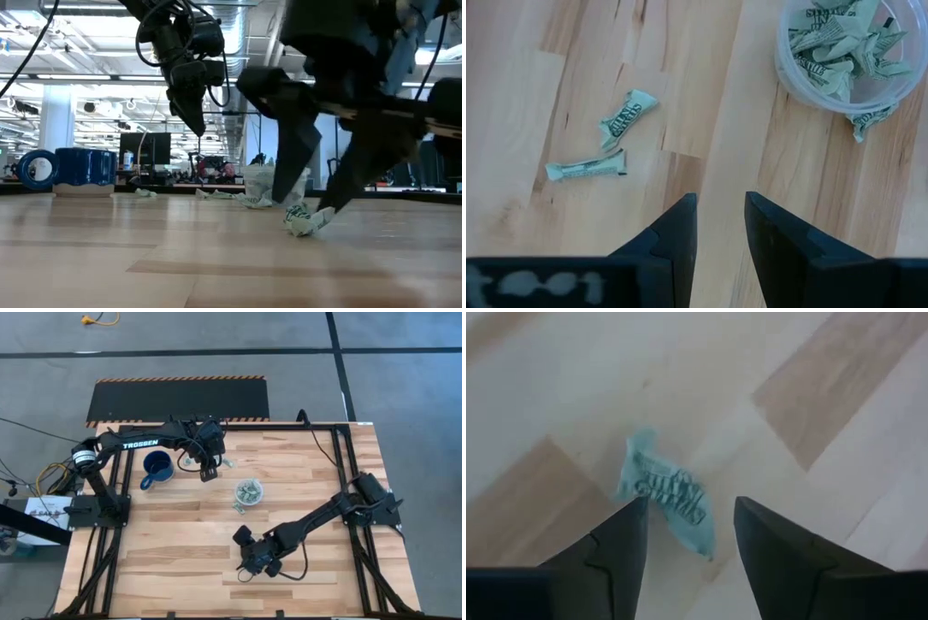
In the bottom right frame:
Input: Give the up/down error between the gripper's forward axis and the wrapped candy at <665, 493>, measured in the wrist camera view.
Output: up by 0.4 cm
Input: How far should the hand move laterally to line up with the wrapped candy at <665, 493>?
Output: left by 1.0 cm
